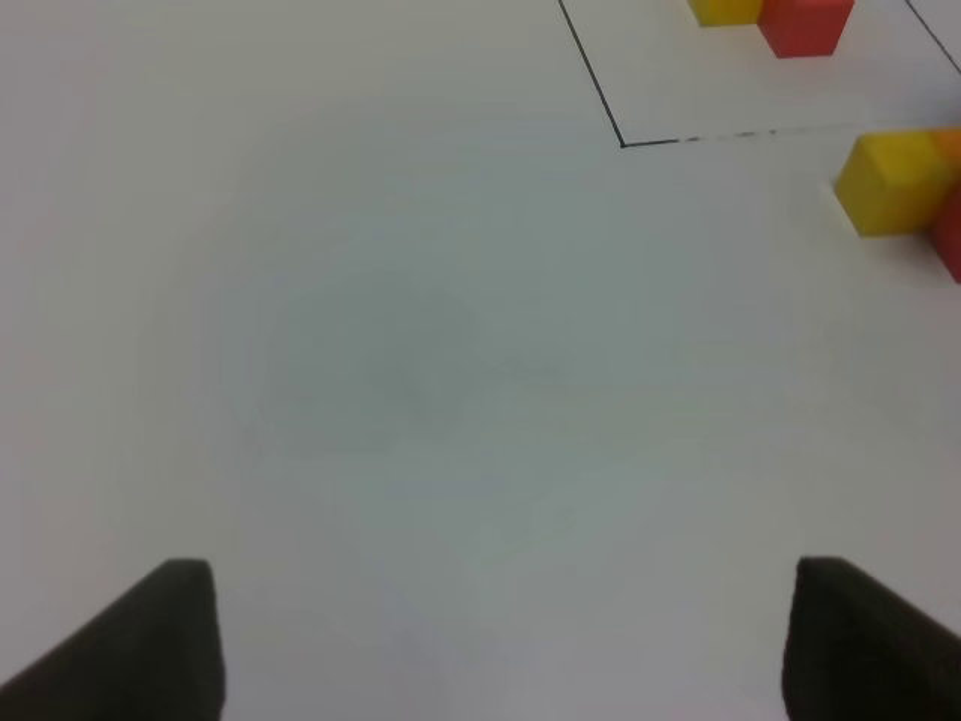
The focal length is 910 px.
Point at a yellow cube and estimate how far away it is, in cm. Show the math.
Location: (895, 181)
Opposite edges: (897, 132), (897, 233)
Span in the image = 233 - 132 = 101 px
Physical span ≈ 5.4 cm
Depth = focal length · physical span / span in the image = 910 · 5.4 / 101 = 48.7 cm
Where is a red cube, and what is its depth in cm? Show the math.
Location: (802, 29)
Opposite edges: (762, 29), (843, 29)
Span in the image = 843 - 762 = 81 px
Physical span ≈ 5.1 cm
Depth = focal length · physical span / span in the image = 910 · 5.1 / 81 = 57.3 cm
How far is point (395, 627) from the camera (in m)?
0.363
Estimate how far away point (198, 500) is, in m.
0.394
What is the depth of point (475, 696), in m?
0.348
